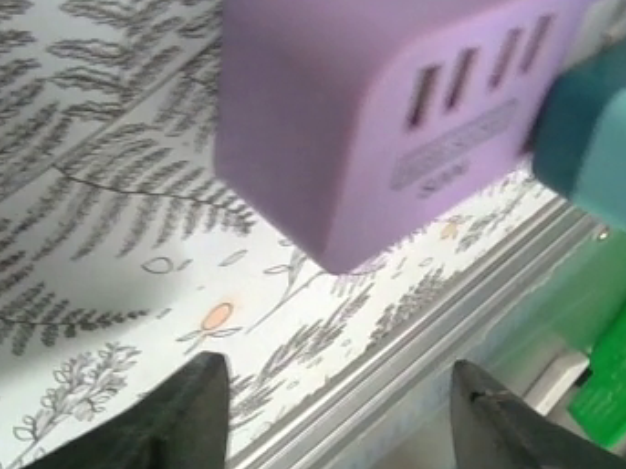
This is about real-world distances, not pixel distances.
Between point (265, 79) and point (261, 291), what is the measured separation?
79 mm

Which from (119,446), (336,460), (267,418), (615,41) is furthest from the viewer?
(336,460)

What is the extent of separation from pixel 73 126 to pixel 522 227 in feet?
0.828

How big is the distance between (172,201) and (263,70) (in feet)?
0.114

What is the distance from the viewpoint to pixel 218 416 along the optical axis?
130 mm

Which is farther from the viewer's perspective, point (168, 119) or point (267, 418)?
point (267, 418)

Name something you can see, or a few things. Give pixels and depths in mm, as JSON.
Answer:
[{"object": "socket strip", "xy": [376, 81], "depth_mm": 98}]

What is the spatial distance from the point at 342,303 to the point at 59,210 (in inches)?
4.81

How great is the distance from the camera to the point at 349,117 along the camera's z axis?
0.333 feet

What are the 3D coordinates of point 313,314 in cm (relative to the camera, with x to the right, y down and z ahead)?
(0.0, 2.4, 21.3)

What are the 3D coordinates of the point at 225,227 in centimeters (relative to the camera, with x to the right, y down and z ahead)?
(-1.8, -0.1, 15.1)

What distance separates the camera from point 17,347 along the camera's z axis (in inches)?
5.05

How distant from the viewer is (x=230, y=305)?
0.174m

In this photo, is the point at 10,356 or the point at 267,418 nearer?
the point at 10,356

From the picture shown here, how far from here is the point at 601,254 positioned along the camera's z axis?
1.674 feet

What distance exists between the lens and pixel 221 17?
114 mm

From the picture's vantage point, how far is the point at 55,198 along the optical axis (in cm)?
11.3

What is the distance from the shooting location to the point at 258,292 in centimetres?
18.0
